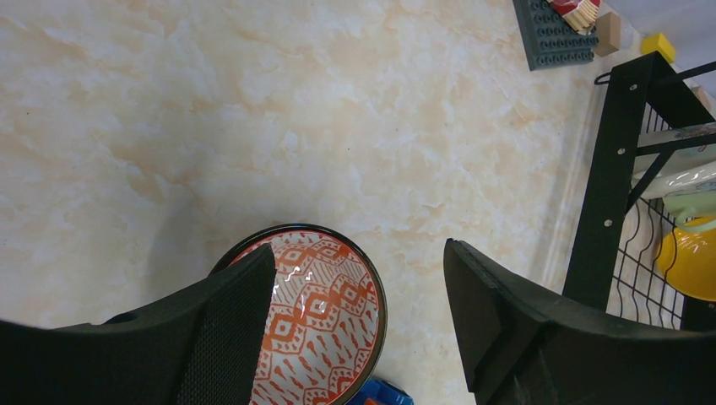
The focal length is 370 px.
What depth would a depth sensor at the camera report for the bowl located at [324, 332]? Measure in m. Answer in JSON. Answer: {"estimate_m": 0.278}
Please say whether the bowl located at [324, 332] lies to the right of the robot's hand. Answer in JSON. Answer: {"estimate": false}
